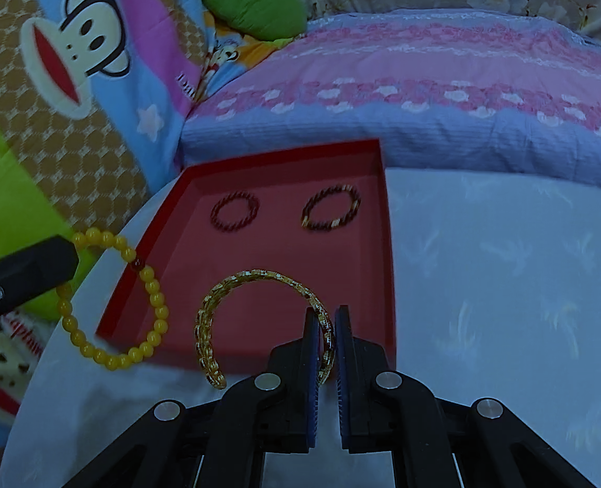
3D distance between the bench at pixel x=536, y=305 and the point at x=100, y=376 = 39cm
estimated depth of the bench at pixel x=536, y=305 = 20cm
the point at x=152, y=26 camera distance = 44cm
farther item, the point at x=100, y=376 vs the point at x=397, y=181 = the point at x=397, y=181
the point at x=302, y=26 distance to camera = 81cm
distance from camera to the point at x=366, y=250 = 28cm
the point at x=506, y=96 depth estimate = 37cm
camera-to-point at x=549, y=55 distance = 48cm
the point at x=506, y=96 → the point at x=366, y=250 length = 34cm
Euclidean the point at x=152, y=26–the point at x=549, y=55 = 84cm
